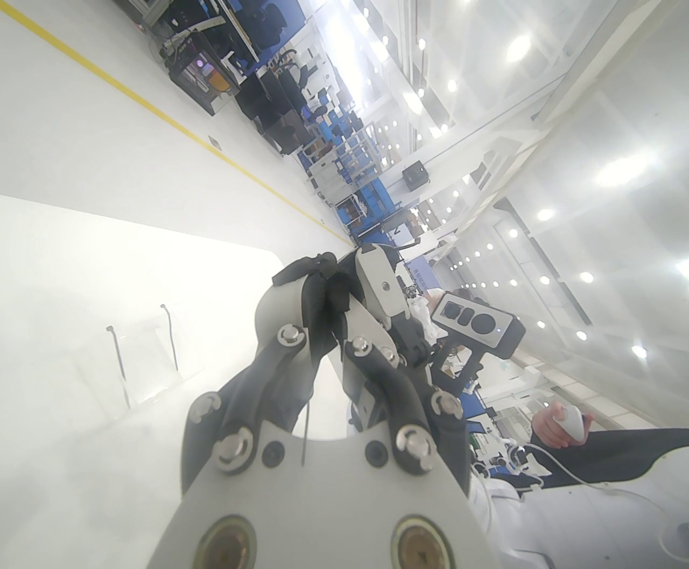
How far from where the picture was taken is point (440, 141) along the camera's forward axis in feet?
16.61

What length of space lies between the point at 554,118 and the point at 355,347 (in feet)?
18.61

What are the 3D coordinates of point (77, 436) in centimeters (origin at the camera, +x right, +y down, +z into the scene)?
(-24.5, 14.8, 23.1)

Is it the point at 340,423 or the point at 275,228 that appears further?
the point at 275,228

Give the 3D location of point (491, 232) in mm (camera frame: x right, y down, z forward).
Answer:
(4235, -1330, 6353)

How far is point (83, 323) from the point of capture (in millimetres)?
279

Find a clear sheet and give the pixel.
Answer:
(148, 377)

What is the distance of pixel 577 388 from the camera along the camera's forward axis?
17.252ft

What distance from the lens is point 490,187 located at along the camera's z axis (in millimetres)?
5317

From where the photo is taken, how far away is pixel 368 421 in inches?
3.31

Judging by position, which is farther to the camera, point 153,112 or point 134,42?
point 134,42

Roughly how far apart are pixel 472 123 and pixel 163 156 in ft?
17.48

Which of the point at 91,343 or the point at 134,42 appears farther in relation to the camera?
the point at 134,42

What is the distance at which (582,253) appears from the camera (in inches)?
172.06

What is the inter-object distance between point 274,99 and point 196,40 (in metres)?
1.71

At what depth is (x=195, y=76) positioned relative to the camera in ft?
7.50

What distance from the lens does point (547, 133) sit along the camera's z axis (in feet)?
13.02

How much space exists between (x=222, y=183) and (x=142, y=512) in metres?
2.37
